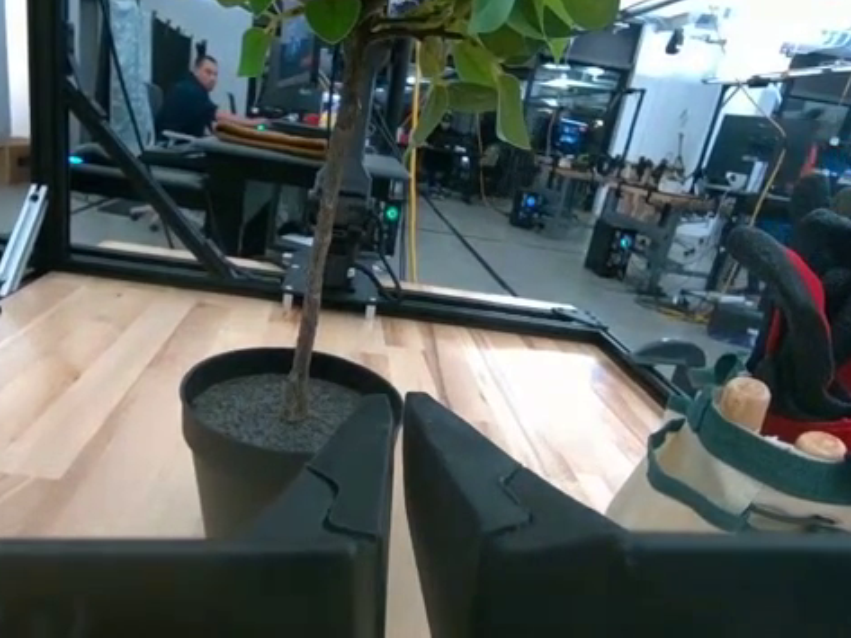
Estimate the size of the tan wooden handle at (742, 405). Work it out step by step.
Actual size: about 2.1 cm
Opposite edges: (734, 423), (756, 379)
Size in the image = sqrt((756 - 734)^2 + (423 - 379)^2) = 49 px
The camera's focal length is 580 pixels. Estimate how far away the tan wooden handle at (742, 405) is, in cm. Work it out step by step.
Depth = focal length * actual size / size in the image = 580 * 2.1 / 49 = 24.9 cm
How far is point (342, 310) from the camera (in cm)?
76.1
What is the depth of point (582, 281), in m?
4.897
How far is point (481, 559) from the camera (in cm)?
6.3
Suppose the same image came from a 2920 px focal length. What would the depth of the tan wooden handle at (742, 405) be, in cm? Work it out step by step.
Depth = focal length * actual size / size in the image = 2920 * 2.1 / 49 = 125.1 cm
